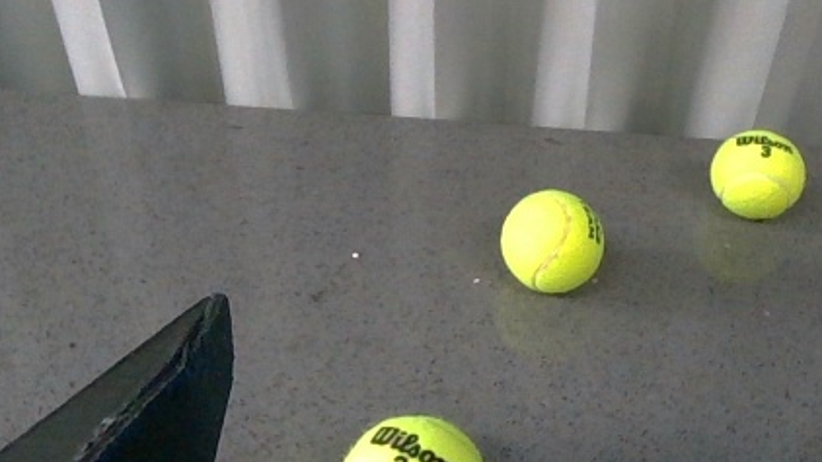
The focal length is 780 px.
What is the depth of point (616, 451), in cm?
41.0
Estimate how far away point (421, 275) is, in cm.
52.6
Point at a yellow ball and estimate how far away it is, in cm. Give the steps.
Position in the image: (756, 164)
Endpoints: (711, 175), (805, 175)
Span in the image = 805 - 711 = 94 px
Actual span ≈ 6.8 cm
Depth = focal length · actual span / span in the image = 780 · 6.8 / 94 = 56.4 cm
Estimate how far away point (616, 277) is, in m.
0.537
